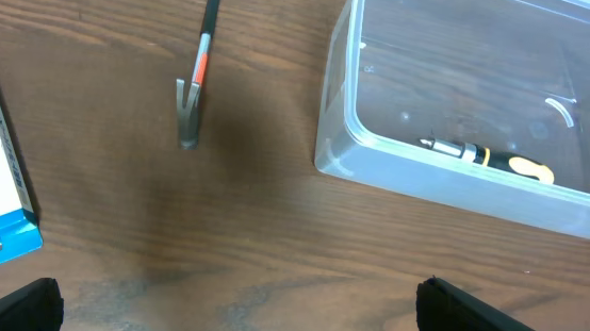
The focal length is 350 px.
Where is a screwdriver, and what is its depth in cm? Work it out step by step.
Position in the image: (506, 161)
Opposite edges: (422, 138), (552, 175)
Apparent size = √((552 - 422)² + (175 - 138)²) = 135 px
Actual size ≈ 11.8 cm
Distance from the camera = focal length × actual size / apparent size = 350 × 11.8 / 135 = 30.6 cm
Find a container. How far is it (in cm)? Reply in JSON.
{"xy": [458, 59], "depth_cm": 37.2}
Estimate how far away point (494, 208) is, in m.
0.296
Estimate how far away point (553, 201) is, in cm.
25.4
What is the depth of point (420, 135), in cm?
33.2
